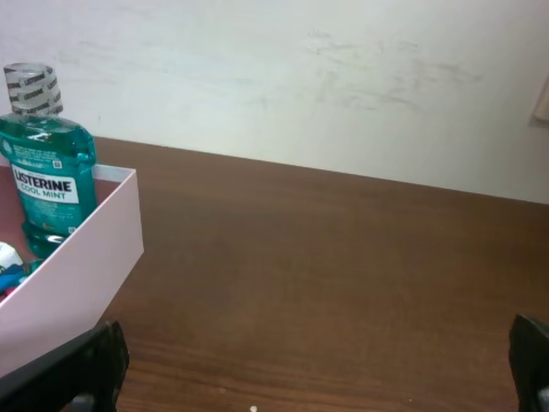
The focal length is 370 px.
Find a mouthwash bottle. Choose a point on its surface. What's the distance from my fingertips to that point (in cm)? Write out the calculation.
Where the fingertips would meet: at (303, 341), depth ≈ 9.5 cm
Mouthwash bottle: at (45, 142), depth ≈ 28.2 cm
Forward = object depth - fingertip depth = 28.2 - 9.5 = 18.7 cm
Right of the fingertips ≈ -19.8 cm
Down from the fingertips ≈ -8.2 cm
Total distance = sqrt(forward^2 + right^2 + down^2) = sqrt(18.7^2 + (-19.8)^2 + (-8.2)^2) = 28.4 cm
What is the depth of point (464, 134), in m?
0.59
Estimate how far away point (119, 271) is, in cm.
32.8
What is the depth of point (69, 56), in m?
0.56
